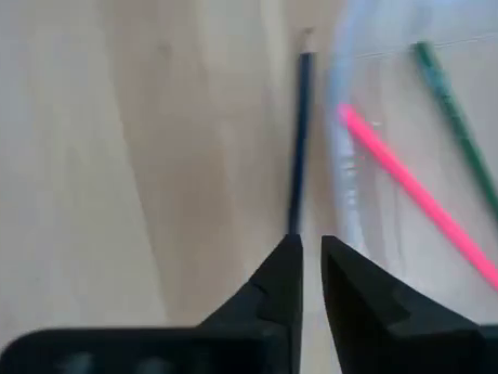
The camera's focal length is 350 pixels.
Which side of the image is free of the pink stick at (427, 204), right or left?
left
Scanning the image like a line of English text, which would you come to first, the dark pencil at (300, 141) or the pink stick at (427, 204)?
the dark pencil
